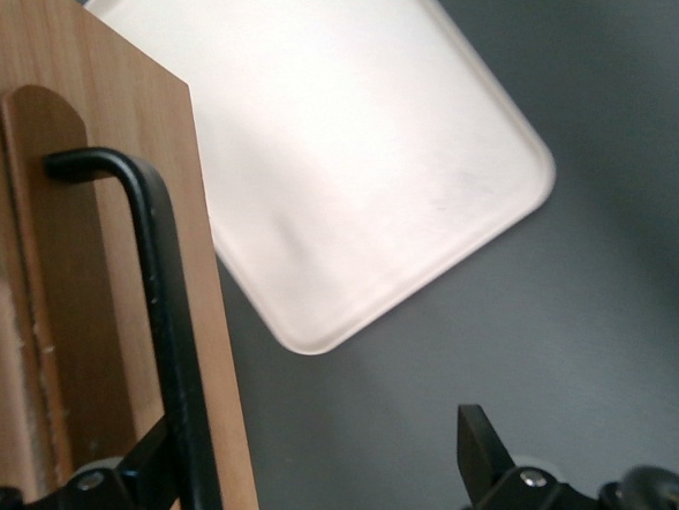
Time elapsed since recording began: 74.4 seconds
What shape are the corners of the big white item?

Rounded.

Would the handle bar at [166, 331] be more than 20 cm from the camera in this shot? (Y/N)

N

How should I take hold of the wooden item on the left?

Grip it by its black handle.

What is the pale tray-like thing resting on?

It is lying on a plain grey surface.

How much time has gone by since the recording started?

74.4 seconds

